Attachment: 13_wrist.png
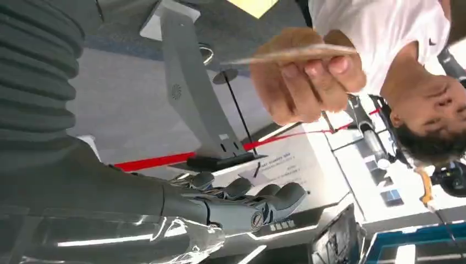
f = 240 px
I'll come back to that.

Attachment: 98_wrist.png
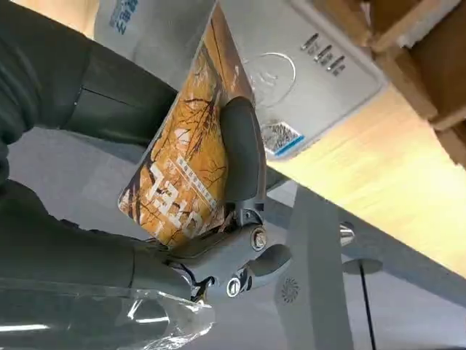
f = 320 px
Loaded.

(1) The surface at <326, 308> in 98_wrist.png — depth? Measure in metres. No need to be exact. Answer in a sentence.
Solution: It's roughly 1.1 m from the lens.
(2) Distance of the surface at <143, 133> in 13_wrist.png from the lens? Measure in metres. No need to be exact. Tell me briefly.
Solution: 3.2 m or so.
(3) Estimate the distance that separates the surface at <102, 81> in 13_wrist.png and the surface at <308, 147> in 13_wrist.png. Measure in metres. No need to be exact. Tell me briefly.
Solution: approx 4.2 m
